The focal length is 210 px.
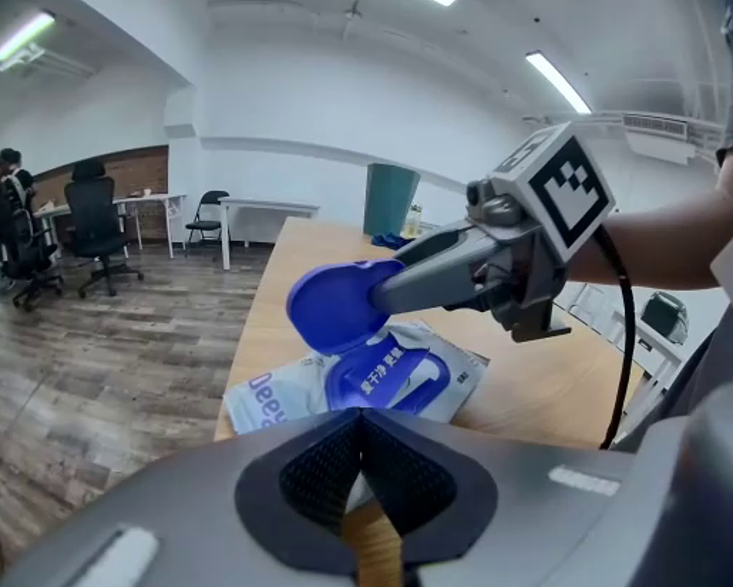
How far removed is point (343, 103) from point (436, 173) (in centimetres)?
165.3

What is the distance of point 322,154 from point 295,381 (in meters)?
3.136

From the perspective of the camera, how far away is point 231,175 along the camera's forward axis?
7.716 feet

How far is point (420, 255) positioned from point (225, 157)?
324.7 cm

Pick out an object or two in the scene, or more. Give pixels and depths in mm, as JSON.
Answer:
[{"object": "pack", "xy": [437, 373], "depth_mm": 158}]

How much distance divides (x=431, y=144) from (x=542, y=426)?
141.63 inches

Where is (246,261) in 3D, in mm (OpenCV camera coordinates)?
(-1435, -396, 2369)

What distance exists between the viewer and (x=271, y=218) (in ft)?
9.124

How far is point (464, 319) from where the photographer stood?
0.336 meters

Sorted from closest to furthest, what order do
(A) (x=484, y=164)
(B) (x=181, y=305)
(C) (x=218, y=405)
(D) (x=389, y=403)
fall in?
(D) (x=389, y=403) < (C) (x=218, y=405) < (B) (x=181, y=305) < (A) (x=484, y=164)

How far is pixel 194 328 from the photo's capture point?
118.4 cm

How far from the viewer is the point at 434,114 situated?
2567 millimetres

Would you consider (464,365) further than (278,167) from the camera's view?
No

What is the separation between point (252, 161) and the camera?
235.5cm

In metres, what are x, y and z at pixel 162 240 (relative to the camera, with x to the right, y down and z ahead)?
(-2.993, -0.826, 2.401)

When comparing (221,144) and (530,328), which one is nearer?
(530,328)

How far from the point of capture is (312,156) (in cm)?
253.2

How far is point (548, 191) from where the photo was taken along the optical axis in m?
0.093
